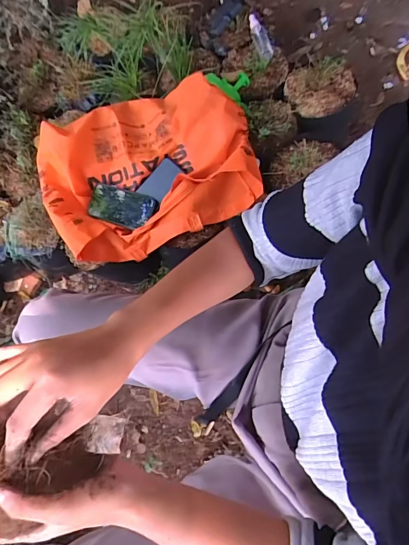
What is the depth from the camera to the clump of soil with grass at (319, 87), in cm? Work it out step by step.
Opposite edges: (287, 101), (353, 75)
True size parallel to the image plane ≈ 14.9 cm
Apparent size = sqrt((353 - 287)^2 + (101 - 75)^2) = 71 px
Focal length ≈ 380 px
Distance from the camera = focal length * true size / apparent size = 380 * 14.9 / 71 = 79.7 cm
